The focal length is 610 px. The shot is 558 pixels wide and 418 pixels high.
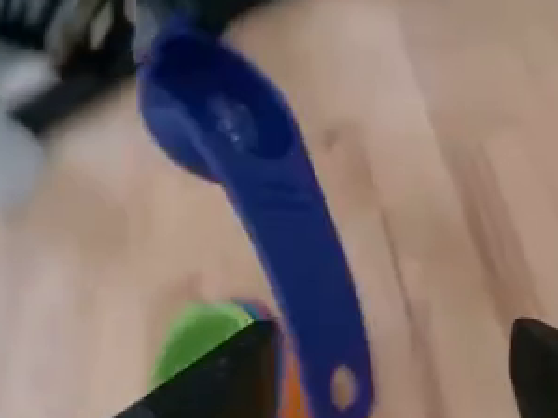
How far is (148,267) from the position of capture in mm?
477

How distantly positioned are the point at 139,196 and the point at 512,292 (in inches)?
13.48

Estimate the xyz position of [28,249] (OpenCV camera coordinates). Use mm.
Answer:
(-231, 38, 592)

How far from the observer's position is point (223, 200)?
0.47m

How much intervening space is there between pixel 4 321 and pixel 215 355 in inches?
20.43

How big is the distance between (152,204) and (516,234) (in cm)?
31.1

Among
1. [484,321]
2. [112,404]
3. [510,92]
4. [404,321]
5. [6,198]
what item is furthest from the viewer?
[6,198]

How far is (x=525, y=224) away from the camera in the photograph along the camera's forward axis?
12.48 inches

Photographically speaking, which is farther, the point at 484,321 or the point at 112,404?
the point at 112,404

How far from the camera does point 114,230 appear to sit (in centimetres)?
53.0

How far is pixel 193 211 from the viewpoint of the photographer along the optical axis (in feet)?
1.59

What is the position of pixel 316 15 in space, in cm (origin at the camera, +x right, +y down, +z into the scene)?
(3.4, -17.0, 54.4)

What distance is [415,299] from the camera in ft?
1.09

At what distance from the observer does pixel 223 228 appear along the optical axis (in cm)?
45.5

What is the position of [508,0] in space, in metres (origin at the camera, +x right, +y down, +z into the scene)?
(0.163, -0.148, 0.421)

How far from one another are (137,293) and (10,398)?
13.1cm

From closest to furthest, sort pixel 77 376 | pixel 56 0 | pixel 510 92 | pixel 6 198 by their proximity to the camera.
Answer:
pixel 56 0
pixel 510 92
pixel 77 376
pixel 6 198

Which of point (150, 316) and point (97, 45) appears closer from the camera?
point (97, 45)

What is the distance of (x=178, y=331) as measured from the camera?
32.3 centimetres

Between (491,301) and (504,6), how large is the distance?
0.23m

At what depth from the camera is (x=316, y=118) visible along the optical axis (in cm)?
46.5

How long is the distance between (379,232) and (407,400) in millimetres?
110

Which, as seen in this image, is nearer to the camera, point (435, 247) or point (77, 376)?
point (435, 247)
